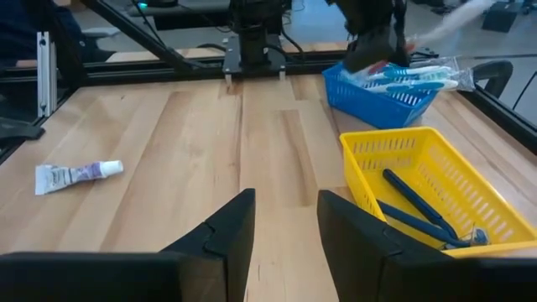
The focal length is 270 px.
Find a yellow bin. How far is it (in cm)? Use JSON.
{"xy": [411, 150], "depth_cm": 32.5}
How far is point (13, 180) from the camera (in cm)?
34.4
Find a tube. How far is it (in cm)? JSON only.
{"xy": [56, 177], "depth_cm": 32.5}
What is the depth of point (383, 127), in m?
0.401
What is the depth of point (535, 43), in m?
2.782
